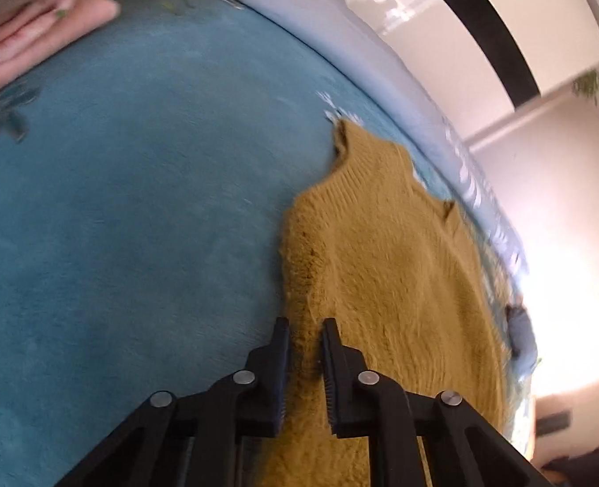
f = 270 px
Report the point-to-point distance between the spot @ 121,217 and the sweater @ 386,261. From the spot @ 121,217 to the sweater @ 386,261 it is 7.1 inches.
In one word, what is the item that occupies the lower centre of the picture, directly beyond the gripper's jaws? Sweater
Depth reading at the spot @ 121,217? The image puts the spot @ 121,217 at a depth of 3.8 inches.
Work out how far the sweater @ 386,261 is from the camera's viewpoint. Judging by eye, the sweater @ 386,261 is 8.1 inches from the camera.
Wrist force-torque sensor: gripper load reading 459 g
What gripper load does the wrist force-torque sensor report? The sensor reports a gripper load of 459 g.
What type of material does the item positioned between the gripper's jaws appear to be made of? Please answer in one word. Fabric
Which is closer to the camera if you compare the point at 271,482 and the point at 249,427? In this photo, of the point at 271,482 and the point at 249,427, the one closer to the camera is the point at 249,427.
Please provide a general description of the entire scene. A gripper with two black jaws is positioned over a mustard-yellow knitted garment lying on a blue cloth-covered surface. Pinkish folded fabric is partly visible in the upper left corner, and a light blue fabric edge runs along the far side of the surface. A bright, pale background appears on the right.
